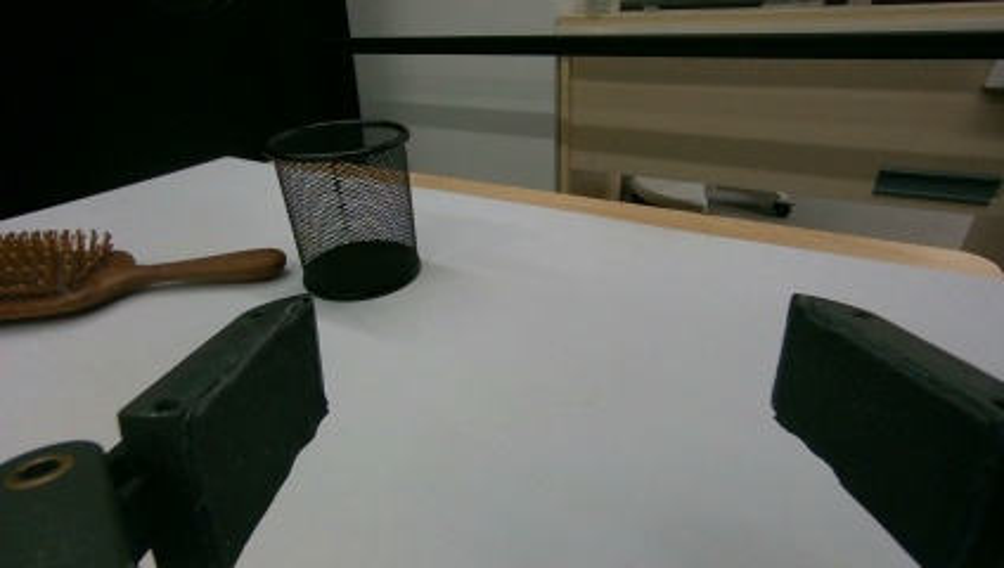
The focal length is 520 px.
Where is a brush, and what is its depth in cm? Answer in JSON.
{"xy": [65, 273], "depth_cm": 33.5}
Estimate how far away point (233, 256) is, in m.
0.36
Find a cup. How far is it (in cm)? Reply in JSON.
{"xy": [339, 159], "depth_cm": 29.2}
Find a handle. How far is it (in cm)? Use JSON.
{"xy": [252, 266], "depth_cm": 35.5}
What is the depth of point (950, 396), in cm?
6.3
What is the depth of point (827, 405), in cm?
8.3
